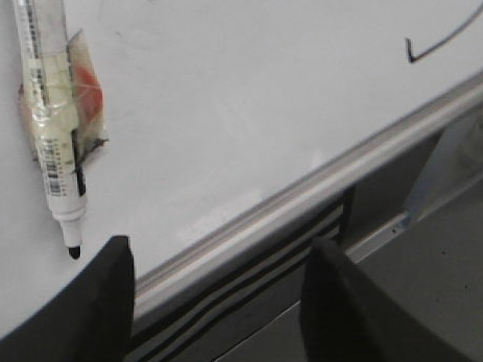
Q1. How should I move — left/right, up/down — so the gripper aims at the whiteboard at (247,23), in millimetres?
A1. 14 right, 35 up

Q2. how far forward must the claw go to be level with the whiteboard at (247,23)
In millimetres, please. Digits only.
A2. 130

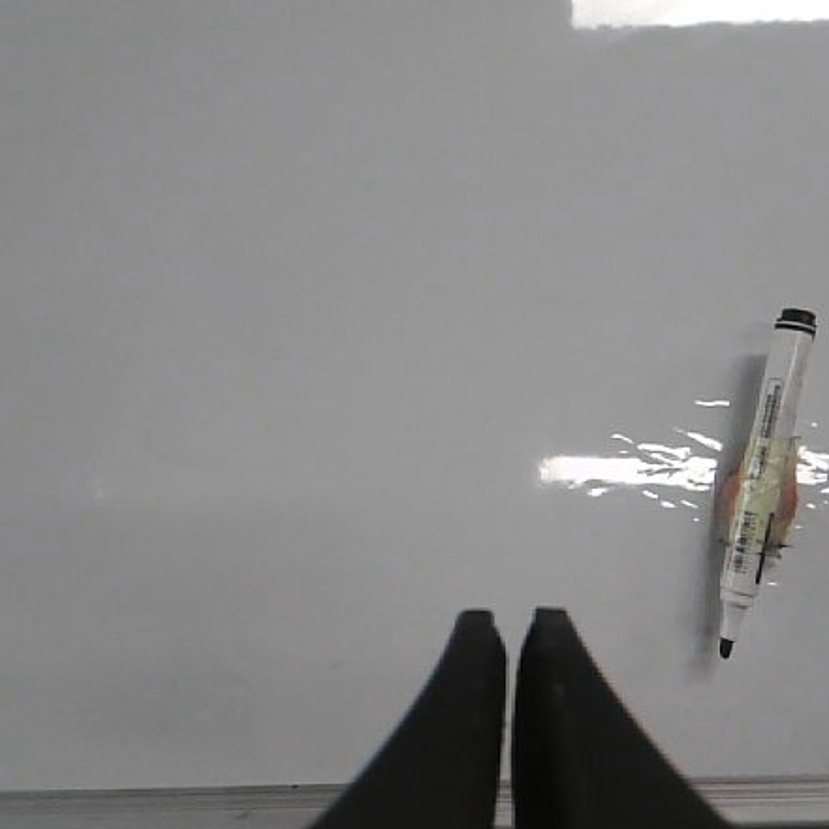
Q3. how far forward must the claw go to be level with the whiteboard at (282,281)
In millimetres, please. Digits only.
A3. 283

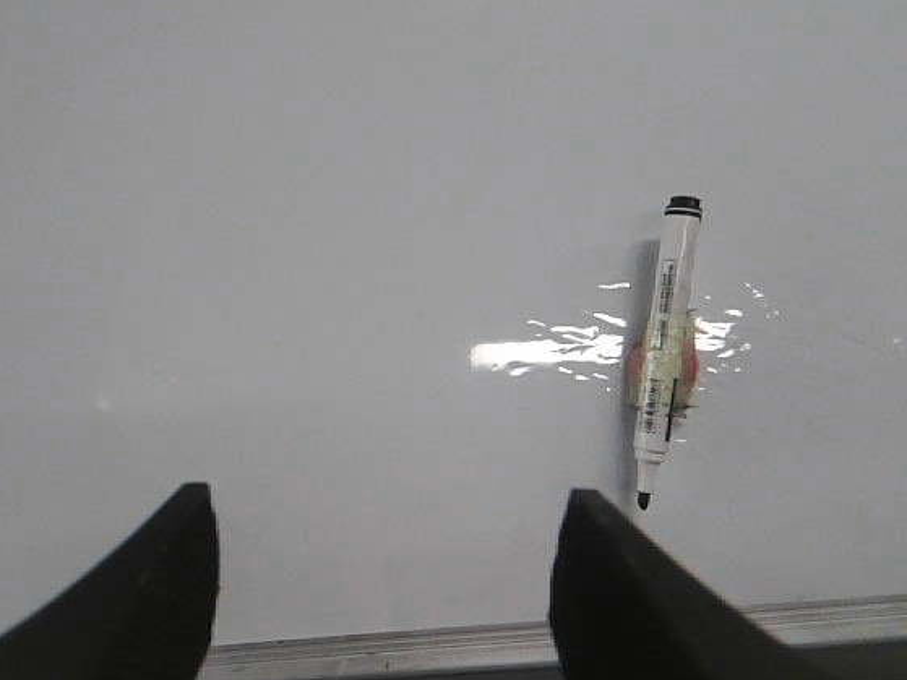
Q4. how far forward must the claw go to be level with the whiteboard at (292,234)
In millimetres, please. Digits only.
A4. 279

